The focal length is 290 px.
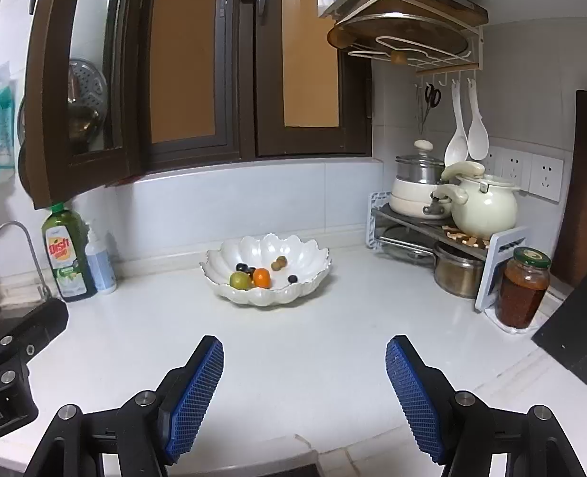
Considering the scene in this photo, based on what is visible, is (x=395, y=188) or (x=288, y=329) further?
(x=395, y=188)

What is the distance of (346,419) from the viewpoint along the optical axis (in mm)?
313

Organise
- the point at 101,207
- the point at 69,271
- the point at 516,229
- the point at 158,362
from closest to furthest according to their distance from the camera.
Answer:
the point at 158,362
the point at 516,229
the point at 69,271
the point at 101,207

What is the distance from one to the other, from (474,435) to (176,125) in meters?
0.910

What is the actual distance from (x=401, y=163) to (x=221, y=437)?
0.688m

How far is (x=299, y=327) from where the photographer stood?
504mm

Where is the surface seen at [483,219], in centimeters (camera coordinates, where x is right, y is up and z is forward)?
(38.1, 4.4, 50.0)

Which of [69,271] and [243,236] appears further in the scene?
[243,236]

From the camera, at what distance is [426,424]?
70 millimetres

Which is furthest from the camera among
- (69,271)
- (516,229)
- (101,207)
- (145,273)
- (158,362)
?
(145,273)

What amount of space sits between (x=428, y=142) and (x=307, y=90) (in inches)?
14.70

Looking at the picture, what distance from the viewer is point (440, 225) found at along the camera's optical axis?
0.616 metres

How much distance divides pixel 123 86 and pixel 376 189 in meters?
0.754

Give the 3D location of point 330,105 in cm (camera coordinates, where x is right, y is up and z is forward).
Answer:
(10.7, 40.0, 81.2)

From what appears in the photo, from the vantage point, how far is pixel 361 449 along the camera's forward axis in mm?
267

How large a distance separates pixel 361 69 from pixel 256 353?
821 mm

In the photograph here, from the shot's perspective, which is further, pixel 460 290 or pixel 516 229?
pixel 460 290

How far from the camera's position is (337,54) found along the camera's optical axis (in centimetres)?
75.9

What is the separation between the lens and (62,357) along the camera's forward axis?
0.389m

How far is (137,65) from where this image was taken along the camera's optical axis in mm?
662

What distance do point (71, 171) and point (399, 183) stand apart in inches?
28.51

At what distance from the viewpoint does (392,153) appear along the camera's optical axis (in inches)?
32.17

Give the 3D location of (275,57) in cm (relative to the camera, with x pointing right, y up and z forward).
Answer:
(-5.5, 50.5, 70.2)
